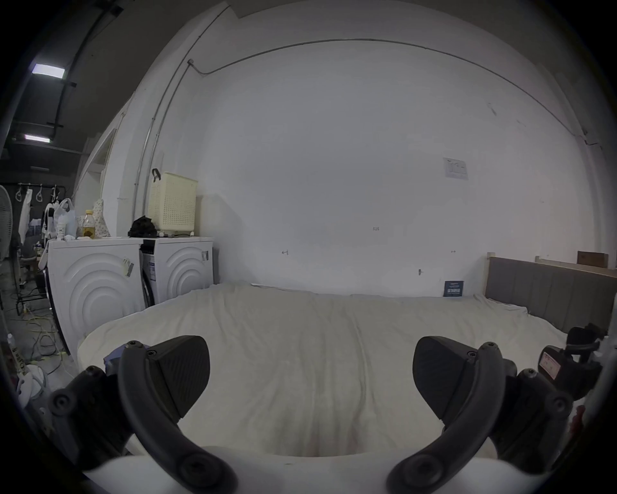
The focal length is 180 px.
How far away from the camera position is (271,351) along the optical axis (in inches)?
20.32

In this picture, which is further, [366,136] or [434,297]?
[366,136]

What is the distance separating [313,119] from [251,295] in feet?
4.614

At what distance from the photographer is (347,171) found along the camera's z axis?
1.229 m

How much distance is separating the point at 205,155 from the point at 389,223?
1.805 metres

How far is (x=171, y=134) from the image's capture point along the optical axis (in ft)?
4.760

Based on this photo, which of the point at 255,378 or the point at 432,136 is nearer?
the point at 255,378

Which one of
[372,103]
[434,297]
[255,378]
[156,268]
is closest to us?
[255,378]

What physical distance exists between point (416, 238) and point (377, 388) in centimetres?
106.3

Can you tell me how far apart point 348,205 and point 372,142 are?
1.769ft

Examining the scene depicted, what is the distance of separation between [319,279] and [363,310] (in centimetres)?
47.4

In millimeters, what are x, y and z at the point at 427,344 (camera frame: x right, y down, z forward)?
(61, 50, 74)

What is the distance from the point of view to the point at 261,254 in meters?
1.402

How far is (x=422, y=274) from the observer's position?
113.3 cm

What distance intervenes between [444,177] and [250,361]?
1586 mm

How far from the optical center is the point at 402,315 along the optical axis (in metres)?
0.809

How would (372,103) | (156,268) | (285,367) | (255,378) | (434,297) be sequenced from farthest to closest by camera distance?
(372,103), (434,297), (156,268), (285,367), (255,378)

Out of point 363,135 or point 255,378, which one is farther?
point 363,135

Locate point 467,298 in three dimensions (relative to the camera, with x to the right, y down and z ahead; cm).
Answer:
(111.6, 36.0, 94.0)

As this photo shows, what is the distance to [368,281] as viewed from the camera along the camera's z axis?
4.005ft

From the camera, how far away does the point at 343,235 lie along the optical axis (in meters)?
1.254

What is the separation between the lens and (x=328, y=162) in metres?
1.256

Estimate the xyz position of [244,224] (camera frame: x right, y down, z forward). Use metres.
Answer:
(-0.526, -0.194, 1.429)
